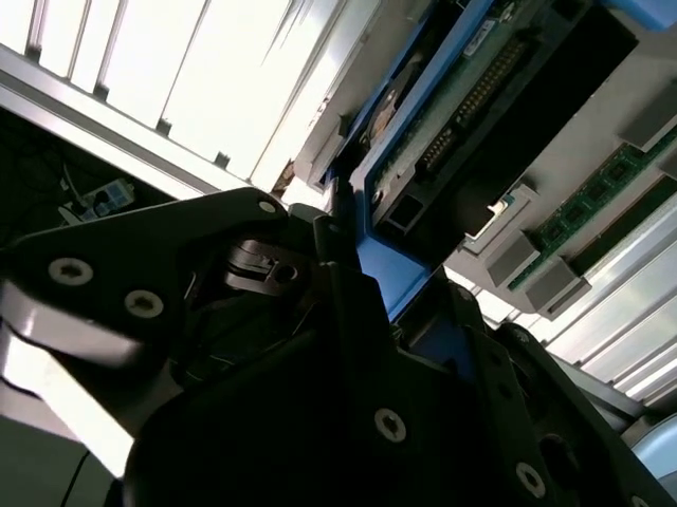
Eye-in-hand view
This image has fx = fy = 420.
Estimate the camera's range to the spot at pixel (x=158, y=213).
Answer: About 3.5 in.
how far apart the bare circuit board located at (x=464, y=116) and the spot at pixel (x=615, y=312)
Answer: About 11.2 in.
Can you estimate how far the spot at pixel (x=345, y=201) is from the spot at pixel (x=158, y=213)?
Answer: About 2.7 in.
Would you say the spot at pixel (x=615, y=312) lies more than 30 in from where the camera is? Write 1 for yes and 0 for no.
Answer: 0
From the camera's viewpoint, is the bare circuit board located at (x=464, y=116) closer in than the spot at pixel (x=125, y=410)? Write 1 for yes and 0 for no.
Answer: 0
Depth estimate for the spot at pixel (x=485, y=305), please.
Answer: About 12.3 in.
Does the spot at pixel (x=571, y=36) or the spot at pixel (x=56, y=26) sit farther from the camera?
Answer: The spot at pixel (x=56, y=26).
